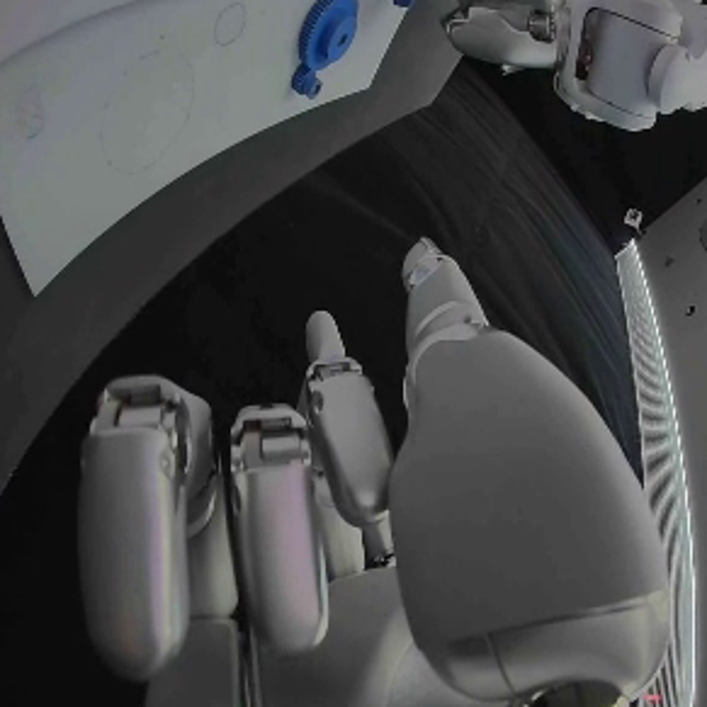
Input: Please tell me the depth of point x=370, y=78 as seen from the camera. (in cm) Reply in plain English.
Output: Measured from the camera, point x=370, y=78 is 35.7 centimetres away.
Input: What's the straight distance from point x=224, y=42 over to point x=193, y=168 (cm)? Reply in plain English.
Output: The distance from point x=224, y=42 to point x=193, y=168 is 9.0 centimetres.
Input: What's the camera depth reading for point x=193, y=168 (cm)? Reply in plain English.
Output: The distance between the lens and point x=193, y=168 is 23.0 centimetres.
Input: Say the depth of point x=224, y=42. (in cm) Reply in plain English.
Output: The distance from the camera to point x=224, y=42 is 16.0 centimetres.
